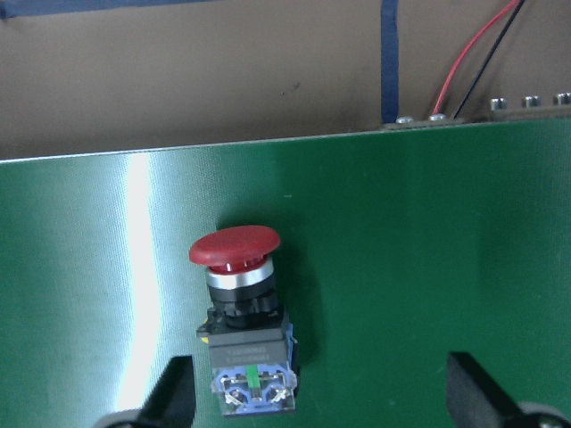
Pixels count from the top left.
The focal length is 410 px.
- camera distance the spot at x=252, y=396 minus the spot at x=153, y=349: -0.034 m
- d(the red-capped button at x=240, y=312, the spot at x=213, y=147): 0.075 m
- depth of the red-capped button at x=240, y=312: 0.173 m
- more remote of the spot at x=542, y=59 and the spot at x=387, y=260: the spot at x=542, y=59
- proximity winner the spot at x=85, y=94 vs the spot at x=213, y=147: the spot at x=213, y=147
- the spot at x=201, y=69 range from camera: 0.252 m
